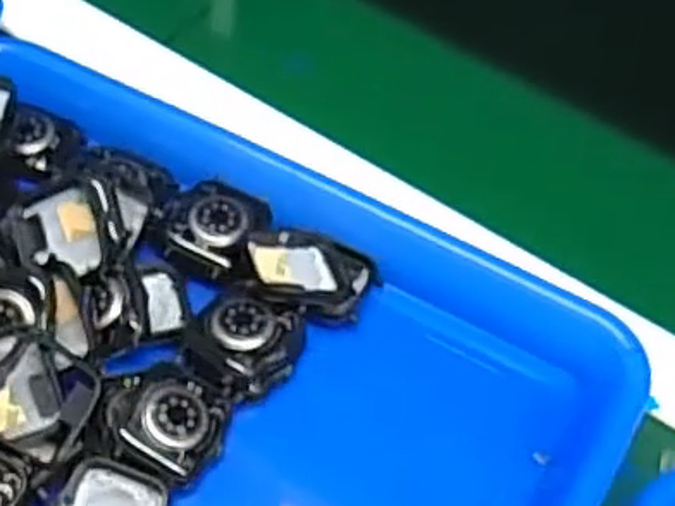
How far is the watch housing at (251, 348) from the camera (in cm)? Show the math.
Endpoints: (202, 311), (290, 378)
Physical size ≈ 4.4 cm
Apparent size = √((290 - 202)² + (378 - 311)²) = 111 px
Focal length ≈ 1030 px
Distance = focal length × physical size / apparent size = 1030 × 4.4 / 111 = 40.8 cm
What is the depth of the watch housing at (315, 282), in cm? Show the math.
Endpoints: (244, 247), (366, 297)
Physical size ≈ 5.4 cm
Apparent size = √((366 - 244)² + (297 - 247)²) = 132 px
Distance = focal length × physical size / apparent size = 1030 × 5.4 / 132 = 42.1 cm
